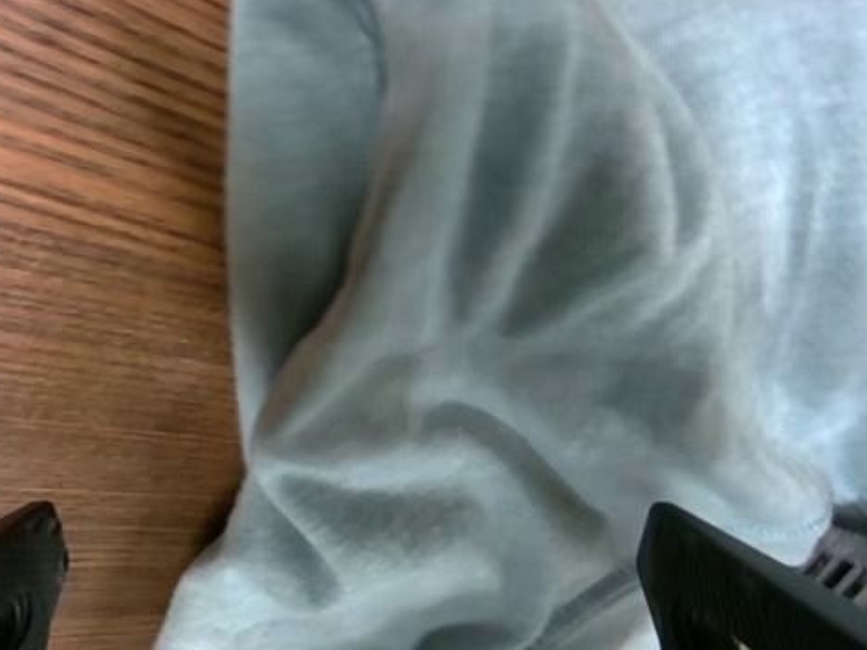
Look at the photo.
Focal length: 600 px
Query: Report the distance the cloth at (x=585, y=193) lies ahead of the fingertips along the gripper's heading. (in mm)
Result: Roughly 51 mm.
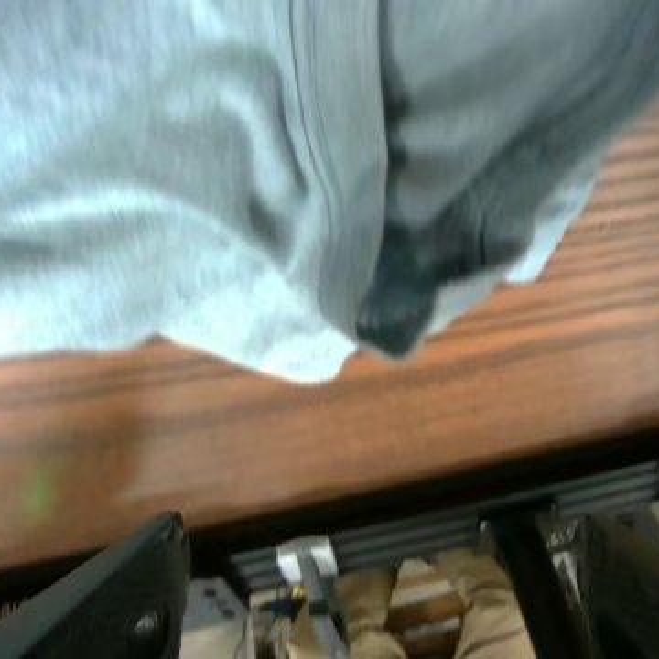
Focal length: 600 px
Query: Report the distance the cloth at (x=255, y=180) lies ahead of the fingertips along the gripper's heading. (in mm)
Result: Roughly 83 mm.
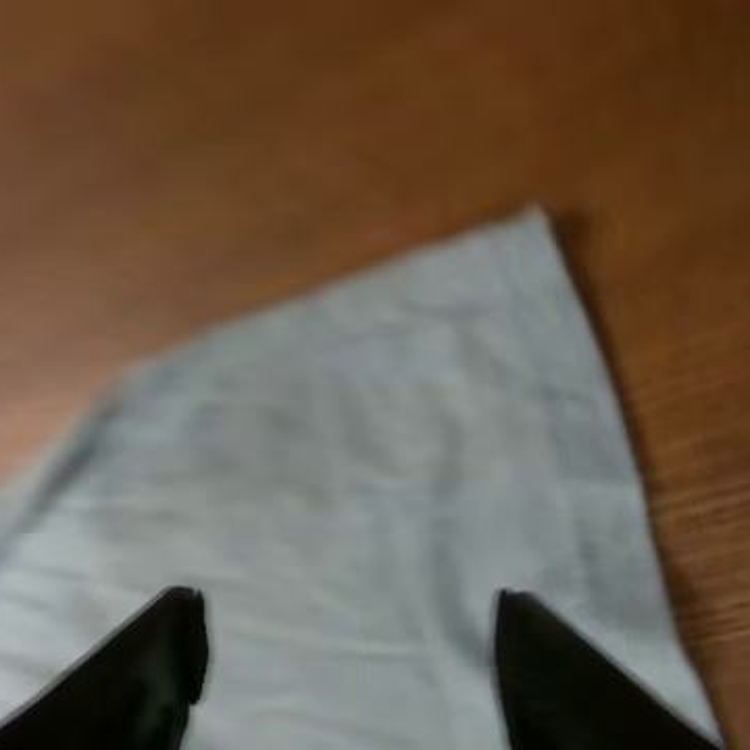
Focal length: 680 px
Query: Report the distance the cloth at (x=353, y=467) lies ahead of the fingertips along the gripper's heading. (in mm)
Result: Roughly 98 mm.
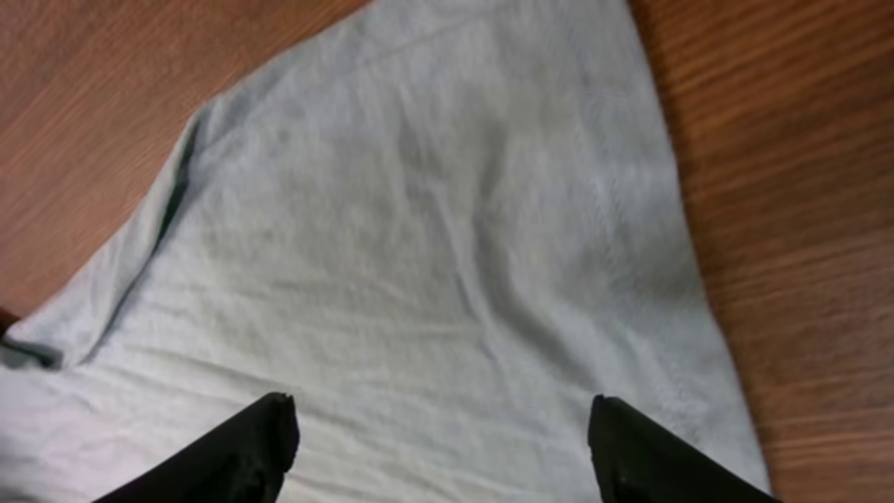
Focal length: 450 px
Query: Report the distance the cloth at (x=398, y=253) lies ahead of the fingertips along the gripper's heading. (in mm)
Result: Roughly 69 mm.
